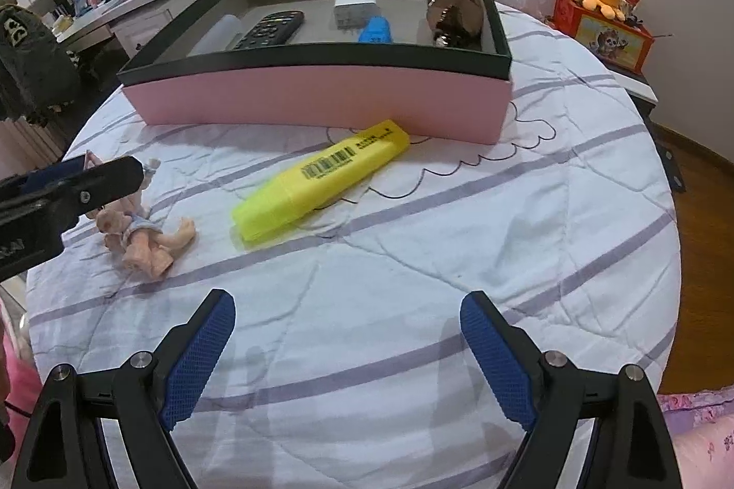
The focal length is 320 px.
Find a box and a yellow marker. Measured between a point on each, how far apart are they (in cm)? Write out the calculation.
Box: at (326, 79), depth ≈ 16.3 cm
Yellow marker: at (324, 176), depth ≈ 15.7 cm
Gap across the image ≈ 5.5 cm
Depth gap = 16.3 - 15.7 = 0.6 cm
Total distance = √(gap across the image² + depth gap²) = √(5.5² + 0.6²) = 5.5 cm
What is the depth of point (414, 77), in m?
0.149
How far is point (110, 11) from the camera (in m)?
0.666
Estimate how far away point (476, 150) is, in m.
0.167
